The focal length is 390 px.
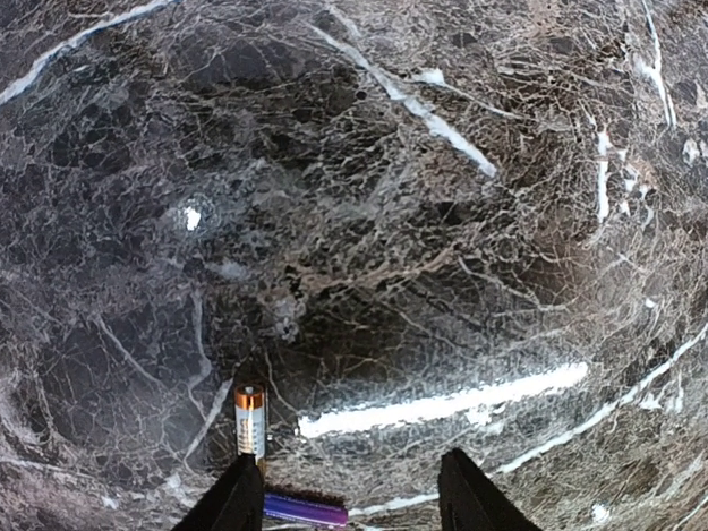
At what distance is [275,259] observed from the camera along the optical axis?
0.13 metres

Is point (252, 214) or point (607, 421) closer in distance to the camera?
point (252, 214)

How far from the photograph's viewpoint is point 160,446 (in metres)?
0.13

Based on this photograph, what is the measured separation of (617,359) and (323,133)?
0.525 ft

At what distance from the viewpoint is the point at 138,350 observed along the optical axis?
0.13 meters

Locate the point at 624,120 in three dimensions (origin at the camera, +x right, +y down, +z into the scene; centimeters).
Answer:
(12.0, -6.4, 13.5)

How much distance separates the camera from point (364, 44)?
124 mm

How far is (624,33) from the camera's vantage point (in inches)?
5.15

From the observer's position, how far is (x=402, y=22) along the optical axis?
12.4 cm

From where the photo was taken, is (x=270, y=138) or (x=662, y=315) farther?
(x=662, y=315)

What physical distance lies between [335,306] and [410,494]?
90mm

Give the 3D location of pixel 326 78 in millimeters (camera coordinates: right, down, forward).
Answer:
(-9, -65, 124)

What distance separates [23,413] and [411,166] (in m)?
0.20

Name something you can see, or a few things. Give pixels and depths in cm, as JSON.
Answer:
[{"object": "purple battery", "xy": [305, 510], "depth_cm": 13.5}, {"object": "copper-topped battery", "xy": [250, 421], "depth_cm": 12.6}]

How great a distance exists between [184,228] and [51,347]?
82 millimetres

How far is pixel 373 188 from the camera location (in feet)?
0.43

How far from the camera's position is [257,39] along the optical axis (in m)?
0.12
